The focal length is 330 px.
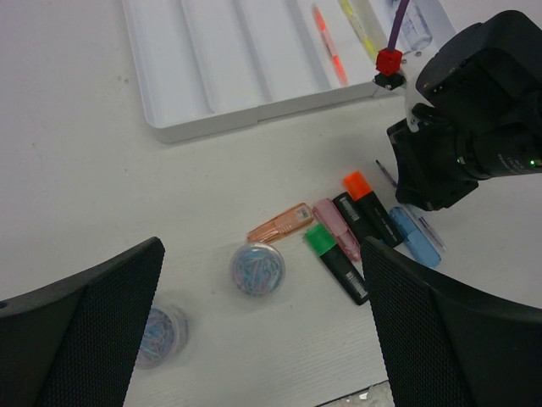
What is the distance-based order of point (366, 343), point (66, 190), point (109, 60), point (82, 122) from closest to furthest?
point (366, 343) → point (66, 190) → point (82, 122) → point (109, 60)

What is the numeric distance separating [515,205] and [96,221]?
53.7cm

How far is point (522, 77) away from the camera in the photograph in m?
0.20

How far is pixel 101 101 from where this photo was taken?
0.44m

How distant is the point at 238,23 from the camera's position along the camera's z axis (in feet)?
1.59

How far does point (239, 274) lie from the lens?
0.34 metres

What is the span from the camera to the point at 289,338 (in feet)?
1.22

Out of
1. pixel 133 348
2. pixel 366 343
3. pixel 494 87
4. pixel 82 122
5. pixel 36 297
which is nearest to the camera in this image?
pixel 36 297

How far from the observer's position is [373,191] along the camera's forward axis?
41.5cm

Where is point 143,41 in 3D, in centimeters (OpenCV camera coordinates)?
(-18.9, -23.4, 46.6)

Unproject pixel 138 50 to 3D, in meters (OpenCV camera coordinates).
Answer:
(-0.192, -0.217, 0.456)

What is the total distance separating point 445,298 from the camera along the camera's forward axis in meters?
0.08

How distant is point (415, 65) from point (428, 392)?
0.949 ft

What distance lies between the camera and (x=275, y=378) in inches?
14.13

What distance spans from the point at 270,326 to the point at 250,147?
0.22 m

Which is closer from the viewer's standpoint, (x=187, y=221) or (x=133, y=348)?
(x=133, y=348)

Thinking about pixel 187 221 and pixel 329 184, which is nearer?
pixel 187 221

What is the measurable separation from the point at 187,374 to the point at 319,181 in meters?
0.27

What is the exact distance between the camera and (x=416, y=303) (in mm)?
97

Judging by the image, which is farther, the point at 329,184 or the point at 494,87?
the point at 329,184

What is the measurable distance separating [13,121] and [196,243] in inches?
11.41

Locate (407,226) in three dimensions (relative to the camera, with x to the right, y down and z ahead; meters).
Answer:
(0.163, 0.026, 0.407)

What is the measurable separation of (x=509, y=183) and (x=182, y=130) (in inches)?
17.32
